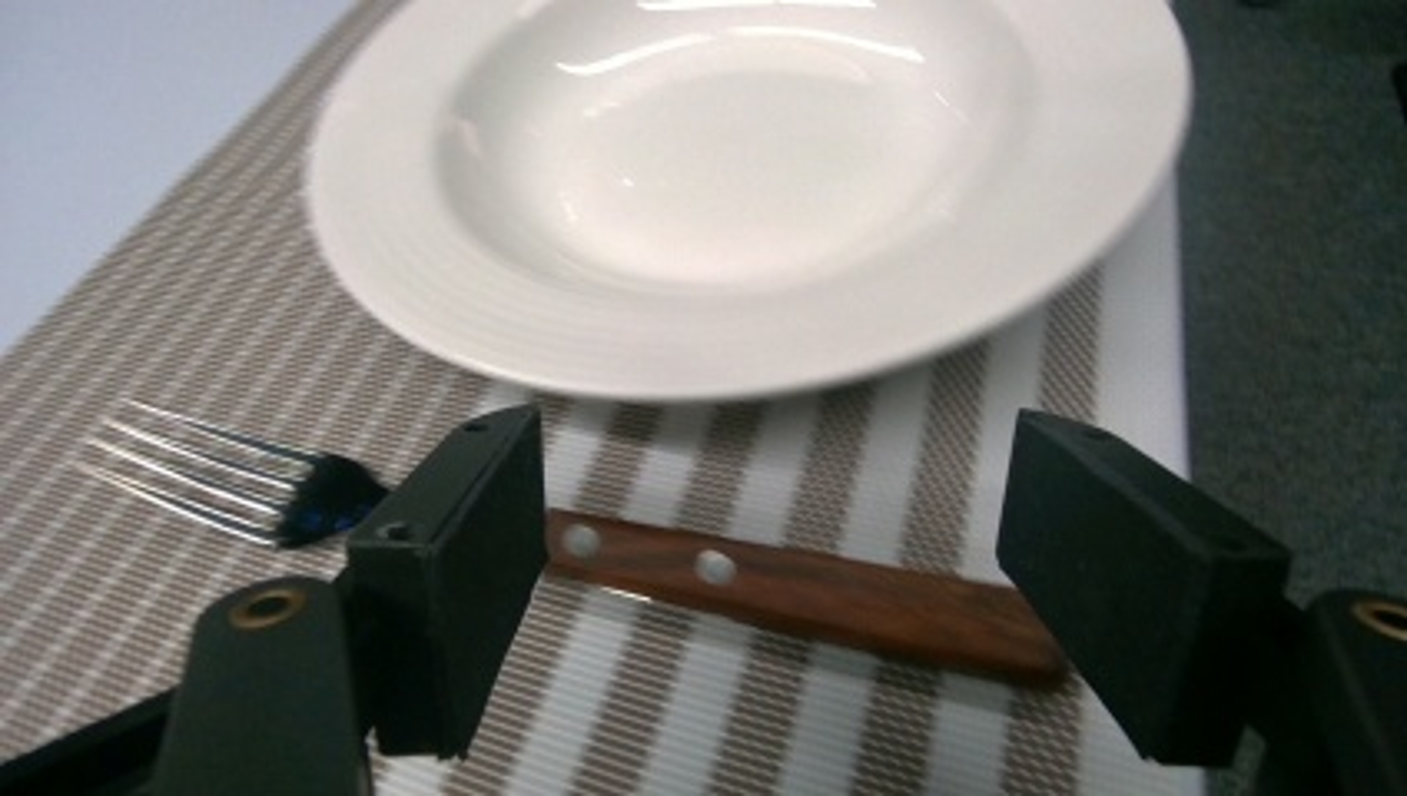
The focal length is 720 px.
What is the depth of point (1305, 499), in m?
0.849
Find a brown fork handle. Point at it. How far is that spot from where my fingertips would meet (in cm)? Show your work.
Where the fingertips would meet: pixel (759, 439), depth ~ 11.2 cm
Brown fork handle: pixel (940, 621), depth ~ 12.6 cm
Forward = object depth - fingertip depth = 12.6 - 11.2 = 1.4 cm
Right of the fingertips ~ 3.3 cm
Down from the fingertips ~ 3.3 cm
Straight-line distance = sqrt(forward**2 + right**2 + down**2) = sqrt(1.4**2 + 3.3**2 + 3.3**2) = 4.9 cm
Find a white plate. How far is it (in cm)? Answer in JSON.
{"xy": [665, 200], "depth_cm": 19.8}
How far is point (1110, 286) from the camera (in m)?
0.172
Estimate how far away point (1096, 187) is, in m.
0.144
